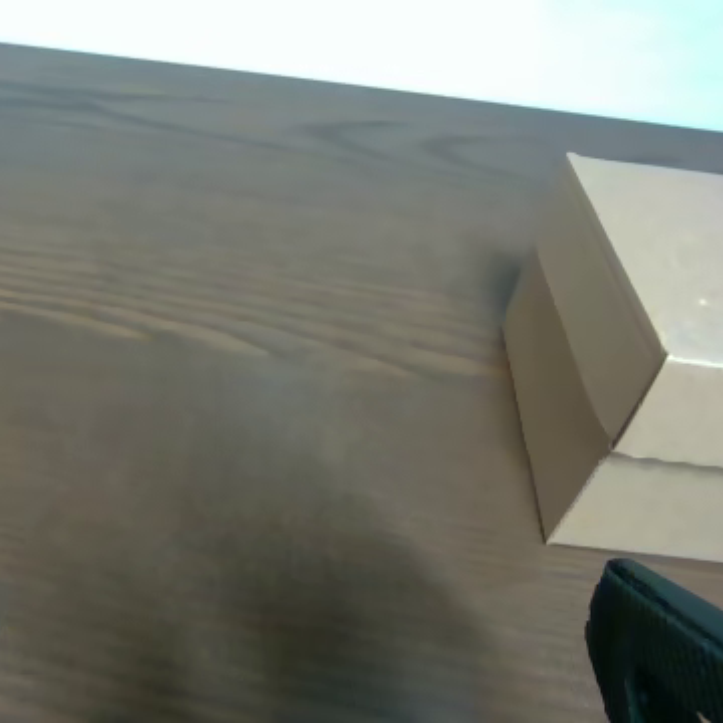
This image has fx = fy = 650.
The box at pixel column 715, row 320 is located 17.4 cm from the end effector's fingertips.
